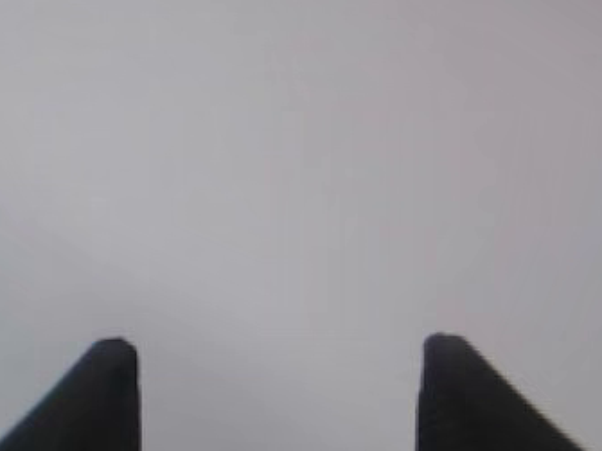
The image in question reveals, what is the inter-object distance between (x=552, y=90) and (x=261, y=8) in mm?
112

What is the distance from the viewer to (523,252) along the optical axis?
322mm

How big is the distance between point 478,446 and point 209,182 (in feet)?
0.726

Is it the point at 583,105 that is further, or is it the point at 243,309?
the point at 583,105

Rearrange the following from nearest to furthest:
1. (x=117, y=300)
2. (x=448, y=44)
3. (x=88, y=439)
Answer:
(x=88, y=439), (x=117, y=300), (x=448, y=44)

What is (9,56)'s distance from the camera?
0.980 feet

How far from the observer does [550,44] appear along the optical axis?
13.05 inches

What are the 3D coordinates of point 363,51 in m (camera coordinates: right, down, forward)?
(0.023, -0.063, 0.319)

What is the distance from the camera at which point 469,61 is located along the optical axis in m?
0.326

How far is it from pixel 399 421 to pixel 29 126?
0.162m

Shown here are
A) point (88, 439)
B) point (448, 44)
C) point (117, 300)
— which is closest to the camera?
point (88, 439)

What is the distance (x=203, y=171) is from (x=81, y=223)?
0.148 feet

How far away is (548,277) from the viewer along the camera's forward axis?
323 mm

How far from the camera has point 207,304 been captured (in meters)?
0.302

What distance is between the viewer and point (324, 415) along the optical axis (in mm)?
305

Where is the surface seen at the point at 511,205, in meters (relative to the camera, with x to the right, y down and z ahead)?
(0.076, -0.007, 0.323)

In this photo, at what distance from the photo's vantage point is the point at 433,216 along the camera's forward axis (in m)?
0.318

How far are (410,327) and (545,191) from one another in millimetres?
71

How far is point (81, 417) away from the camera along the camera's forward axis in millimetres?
95

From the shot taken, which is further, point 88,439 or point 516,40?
point 516,40

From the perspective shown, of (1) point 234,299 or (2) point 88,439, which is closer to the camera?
(2) point 88,439

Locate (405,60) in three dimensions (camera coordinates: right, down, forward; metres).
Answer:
(0.038, -0.060, 0.322)

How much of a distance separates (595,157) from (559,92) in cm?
2.7
